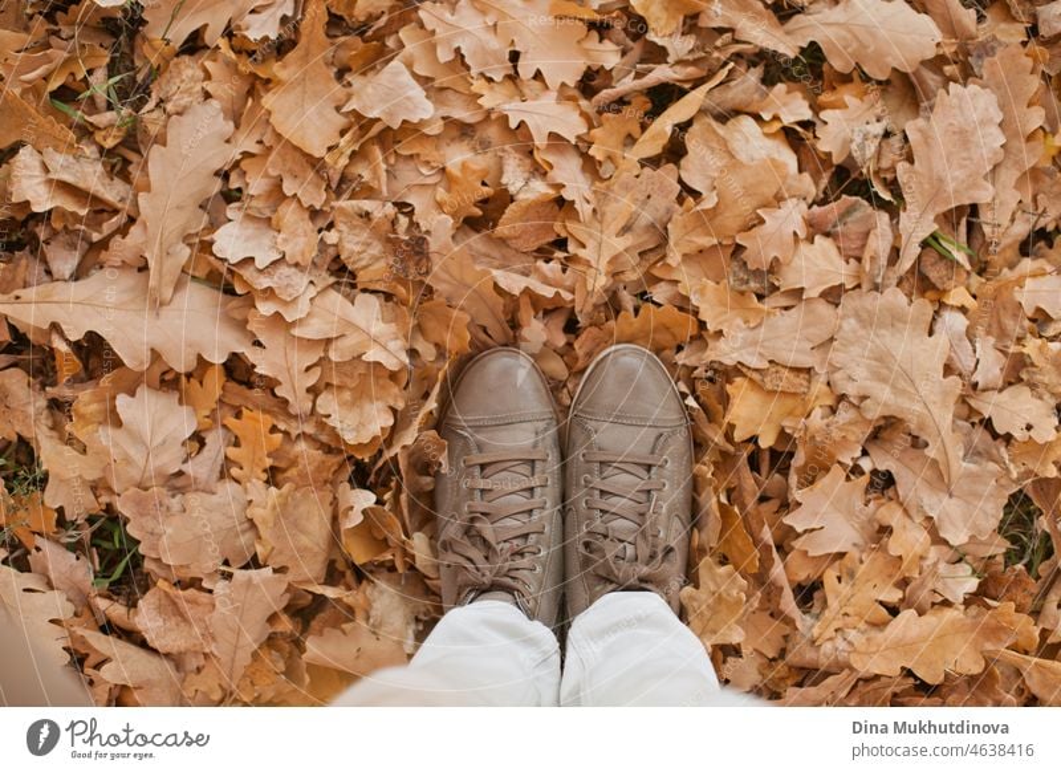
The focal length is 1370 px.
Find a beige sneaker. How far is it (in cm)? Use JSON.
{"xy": [501, 487], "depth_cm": 107.0}
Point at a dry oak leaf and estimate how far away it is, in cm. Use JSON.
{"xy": [186, 198], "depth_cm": 102.5}
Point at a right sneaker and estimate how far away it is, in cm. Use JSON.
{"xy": [627, 482], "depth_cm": 107.4}
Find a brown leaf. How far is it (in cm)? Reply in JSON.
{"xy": [898, 369], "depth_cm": 103.2}
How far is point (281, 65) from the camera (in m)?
1.02
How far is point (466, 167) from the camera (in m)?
1.03
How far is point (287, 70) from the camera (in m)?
1.02
